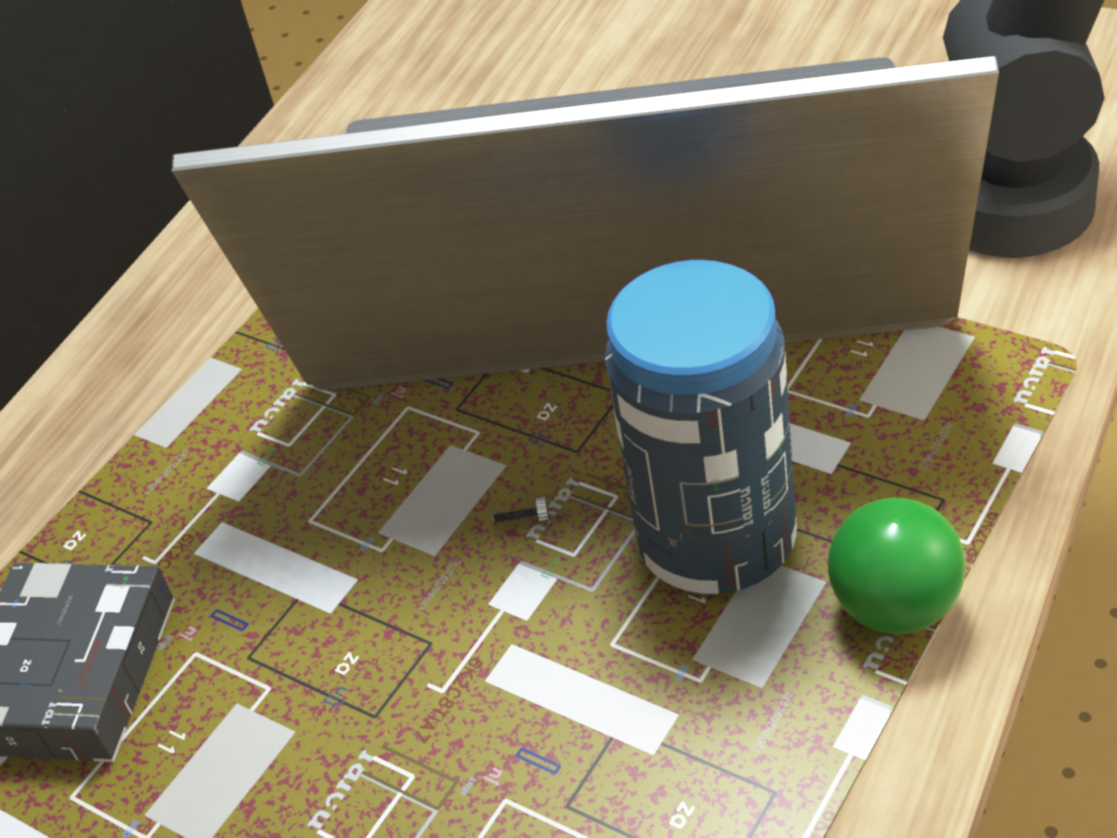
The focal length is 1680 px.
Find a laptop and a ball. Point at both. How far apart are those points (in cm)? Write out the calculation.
Laptop: at (602, 212), depth ~ 72.7 cm
Ball: at (896, 565), depth ~ 67.6 cm
Gap across the image ~ 18.9 cm
Depth gap = 72.7 - 67.6 = 5.1 cm
Distance = sqrt(gap across the image**2 + depth gap**2) = sqrt(18.9**2 + 5.1**2) = 19.6 cm
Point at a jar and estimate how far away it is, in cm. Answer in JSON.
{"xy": [704, 425], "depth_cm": 66.0}
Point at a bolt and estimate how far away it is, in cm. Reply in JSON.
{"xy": [525, 513], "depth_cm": 78.2}
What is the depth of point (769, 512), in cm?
71.1
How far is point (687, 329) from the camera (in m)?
0.659
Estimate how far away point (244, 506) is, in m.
0.822
